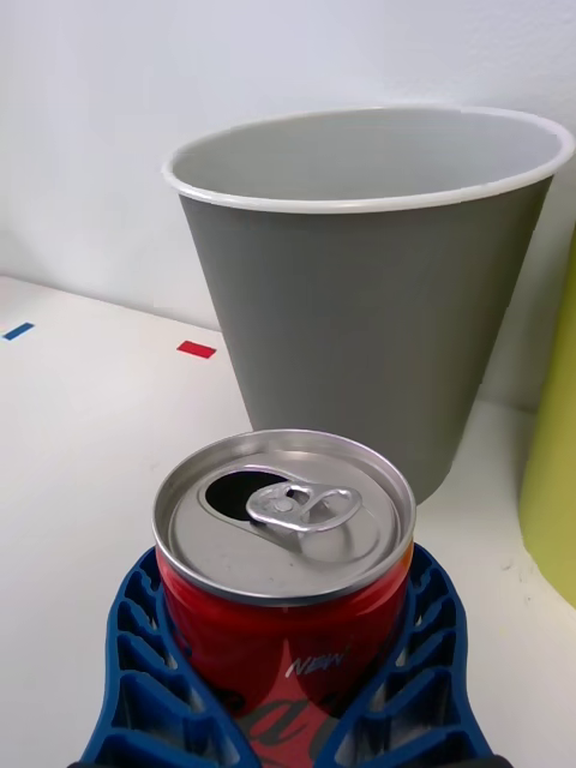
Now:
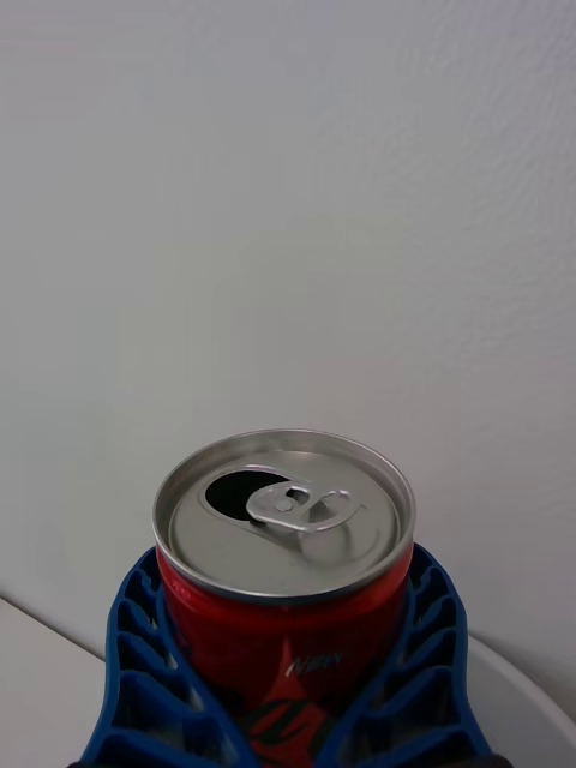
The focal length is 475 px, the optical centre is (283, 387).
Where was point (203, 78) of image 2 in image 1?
out of view
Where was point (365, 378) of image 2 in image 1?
out of view
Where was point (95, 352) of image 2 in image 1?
out of view
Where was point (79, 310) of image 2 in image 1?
out of view
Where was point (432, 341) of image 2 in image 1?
out of view
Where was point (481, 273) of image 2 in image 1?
out of view
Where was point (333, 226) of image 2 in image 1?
out of view
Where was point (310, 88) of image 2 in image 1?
out of view
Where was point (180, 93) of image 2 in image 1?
out of view
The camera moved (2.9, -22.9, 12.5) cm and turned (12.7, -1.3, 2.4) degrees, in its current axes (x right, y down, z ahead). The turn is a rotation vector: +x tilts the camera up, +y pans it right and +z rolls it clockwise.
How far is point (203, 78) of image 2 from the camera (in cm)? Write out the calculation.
Match in image 1: out of view, so can't triangulate
Estimated depth ≈ 17.4 cm
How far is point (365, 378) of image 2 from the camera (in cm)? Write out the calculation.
Match in image 1: out of view, so can't triangulate
Estimated depth ≈ 18.7 cm
